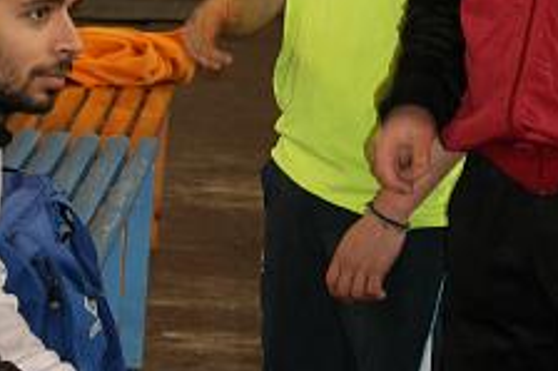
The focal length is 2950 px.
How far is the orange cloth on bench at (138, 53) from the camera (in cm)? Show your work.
Endpoints: (72, 64), (193, 64)
Physical size ≈ 32.1 cm
Size in the image = 193 − 72 = 121 px
Distance = focal length × physical size ÷ size in the image = 2950 × 32.1 ÷ 121 = 782.6 cm
